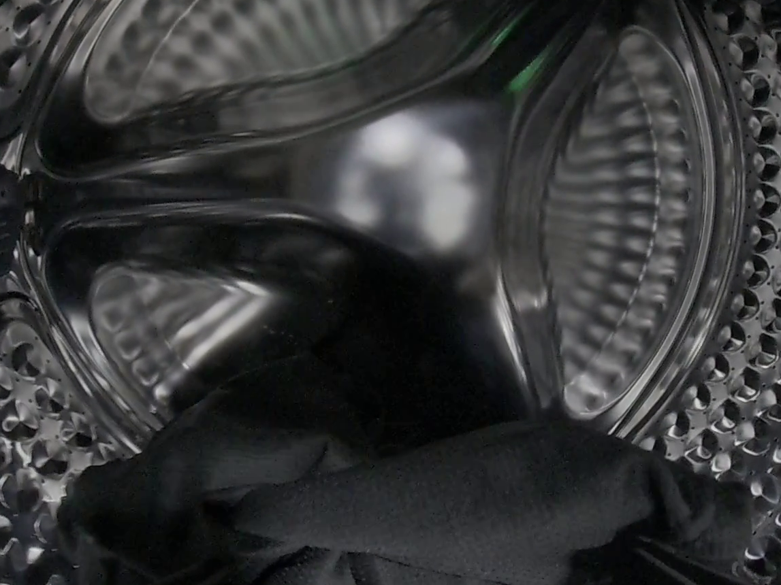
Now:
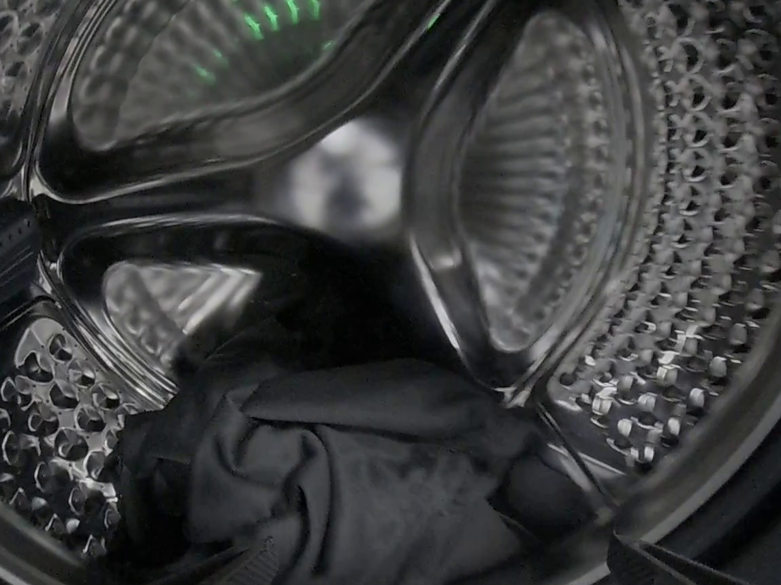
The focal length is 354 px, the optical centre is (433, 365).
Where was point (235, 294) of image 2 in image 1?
[255, 322]
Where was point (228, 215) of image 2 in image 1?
[257, 209]
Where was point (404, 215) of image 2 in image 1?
[486, 234]
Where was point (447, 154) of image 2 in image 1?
[539, 164]
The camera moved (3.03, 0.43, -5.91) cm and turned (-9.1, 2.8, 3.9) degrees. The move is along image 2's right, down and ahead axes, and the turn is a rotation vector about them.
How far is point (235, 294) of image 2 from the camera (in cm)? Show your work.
In image 1: (255, 322)
Lens distortion: too large to triangulate
Depth ≈ 24.2 cm
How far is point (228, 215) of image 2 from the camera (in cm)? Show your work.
In image 1: (257, 209)
Lens distortion: too large to triangulate
Depth ≈ 19.4 cm
